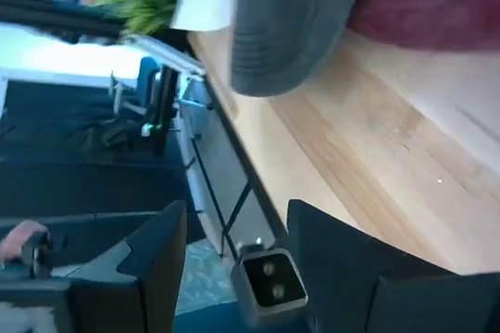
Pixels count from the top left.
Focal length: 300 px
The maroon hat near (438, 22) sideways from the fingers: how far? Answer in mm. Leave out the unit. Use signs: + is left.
-98

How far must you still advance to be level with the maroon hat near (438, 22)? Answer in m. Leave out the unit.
0.064

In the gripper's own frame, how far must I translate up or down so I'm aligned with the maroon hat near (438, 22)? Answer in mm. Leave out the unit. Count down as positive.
-70

